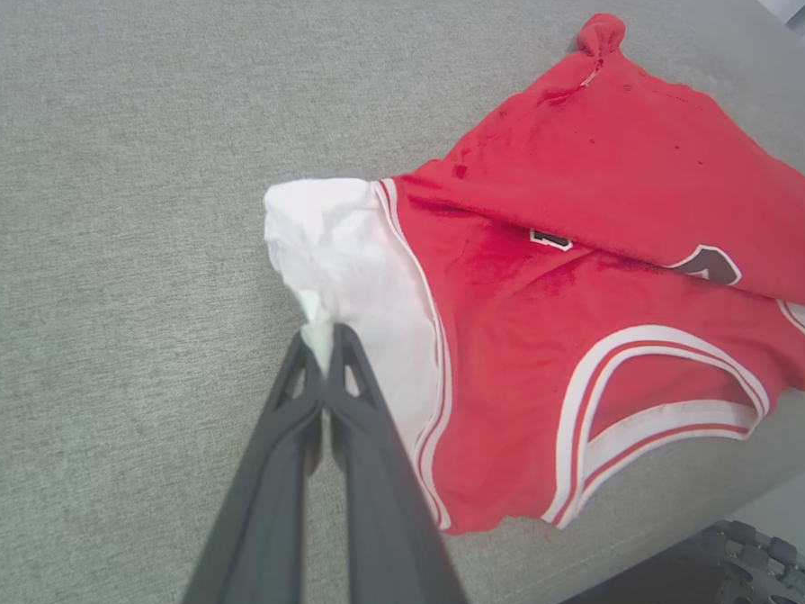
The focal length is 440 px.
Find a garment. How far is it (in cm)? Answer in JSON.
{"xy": [539, 356], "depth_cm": 22.7}
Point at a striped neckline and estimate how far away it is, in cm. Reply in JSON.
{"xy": [664, 392], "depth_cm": 23.9}
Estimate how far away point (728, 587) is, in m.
0.389
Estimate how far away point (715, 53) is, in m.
0.392
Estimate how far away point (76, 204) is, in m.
0.215
